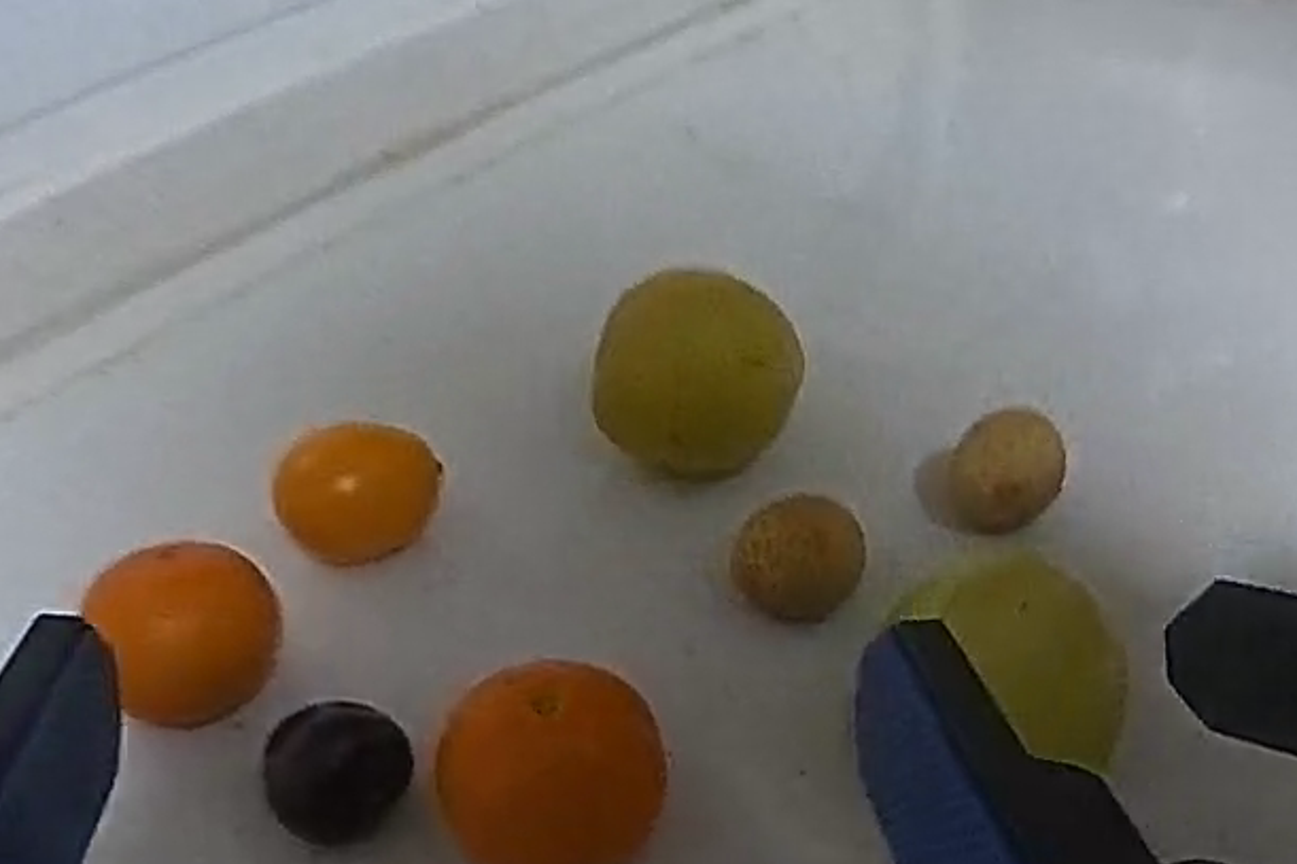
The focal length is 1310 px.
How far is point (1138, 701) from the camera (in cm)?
23.7
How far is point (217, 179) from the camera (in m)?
0.410
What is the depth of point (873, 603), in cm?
27.2
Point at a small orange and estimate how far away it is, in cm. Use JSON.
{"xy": [542, 761], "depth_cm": 20.8}
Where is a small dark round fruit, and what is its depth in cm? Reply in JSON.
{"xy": [342, 761], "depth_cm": 22.6}
